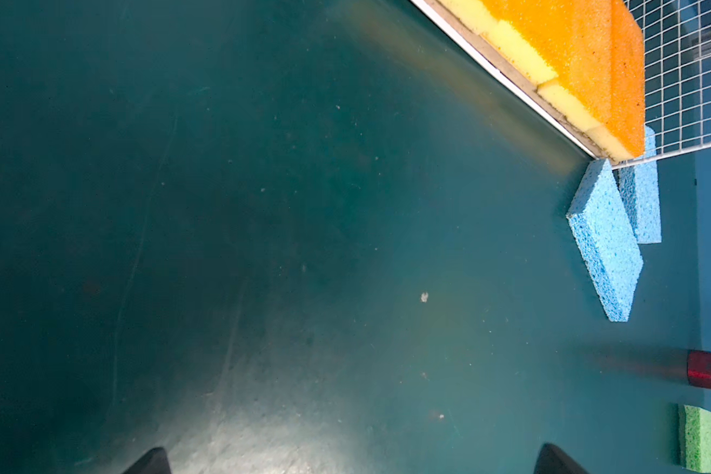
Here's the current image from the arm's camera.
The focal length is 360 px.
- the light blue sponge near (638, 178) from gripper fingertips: 405mm
